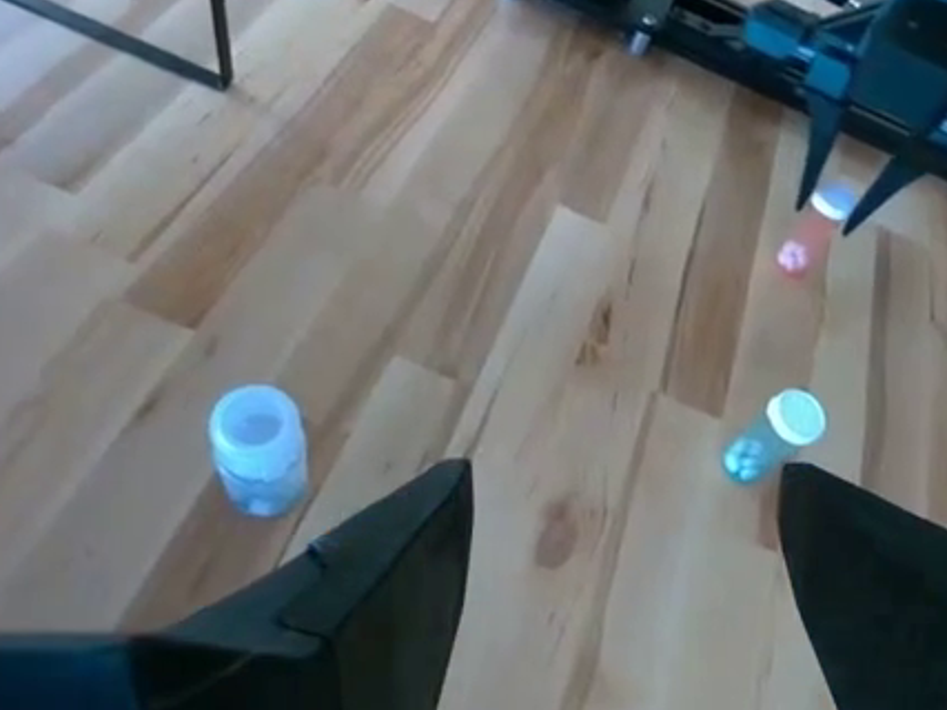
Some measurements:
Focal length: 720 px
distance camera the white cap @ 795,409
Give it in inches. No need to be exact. 13
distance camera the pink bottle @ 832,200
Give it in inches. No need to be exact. 17
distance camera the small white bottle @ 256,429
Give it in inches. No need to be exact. 10
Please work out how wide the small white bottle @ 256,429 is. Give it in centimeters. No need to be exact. 3
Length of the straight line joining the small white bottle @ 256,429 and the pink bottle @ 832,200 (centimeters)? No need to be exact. 34
